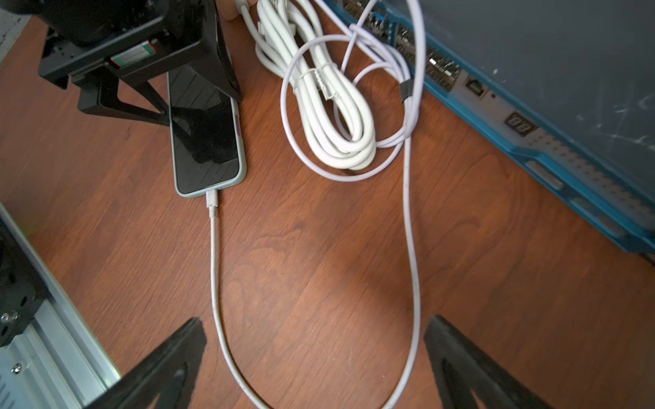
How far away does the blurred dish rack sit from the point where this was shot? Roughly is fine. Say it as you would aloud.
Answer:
not in frame
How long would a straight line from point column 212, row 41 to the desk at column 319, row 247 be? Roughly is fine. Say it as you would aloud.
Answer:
sixteen centimetres
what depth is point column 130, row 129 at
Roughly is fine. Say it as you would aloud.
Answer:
twenty-seven centimetres
